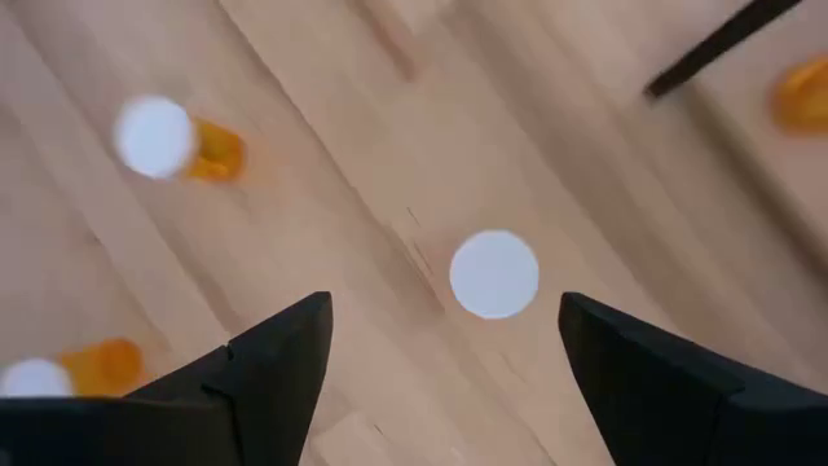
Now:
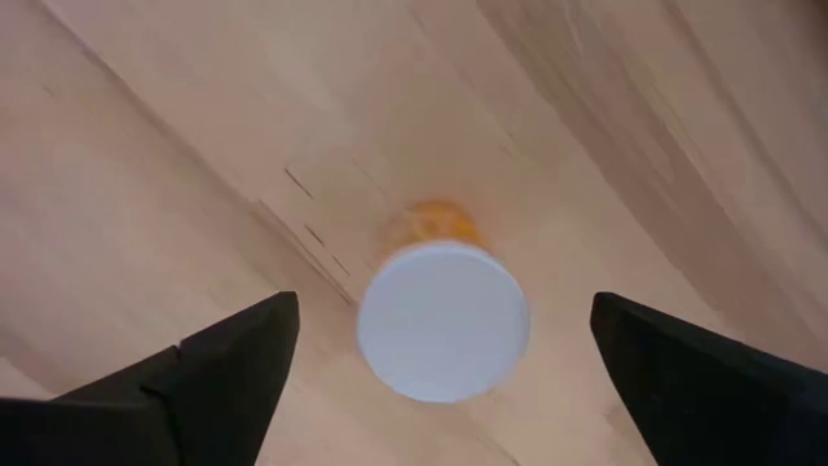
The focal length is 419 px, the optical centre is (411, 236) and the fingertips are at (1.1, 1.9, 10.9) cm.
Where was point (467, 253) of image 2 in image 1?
[508, 236]
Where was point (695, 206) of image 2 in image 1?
[661, 251]
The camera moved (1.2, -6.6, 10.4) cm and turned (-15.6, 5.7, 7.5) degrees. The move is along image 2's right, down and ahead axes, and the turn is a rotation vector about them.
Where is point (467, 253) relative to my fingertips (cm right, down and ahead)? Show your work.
In image 1: (508, 236)
Lens distortion: small
With the camera's turn undone = (508, 236) rotated by (15.6, -5.7, -7.5) degrees = (459, 110)
Parallax in y = 110 - 253 = -143 px
Pixels from centre = 110 - 236 = -126 px
Depth = (focal length * move down - pixels from centre * move ahead) / parallax = (419 * (-6.6) - (-126) * 10.4) / (-143) = (-2765.4 - (-1310.4)) / (-143) = -1455 / (-143) = 10.2 cm
Right of the camera = (x - centre x) * depth / focal length = (467 - 411) * 10.2 / 419 = 1.4 cm
Down from the camera = (y - centre y) * depth / focal length = (253 - 236) * 10.2 / 419 = 0.4 cm
Offset = (right, down, depth) - fingertips = (1.4, 0.4, 10.2) - (1.1, 1.9, 10.9) = (0.3, -1.5, -0.7) cm
Would the fingertips close on that exact spot? maybe
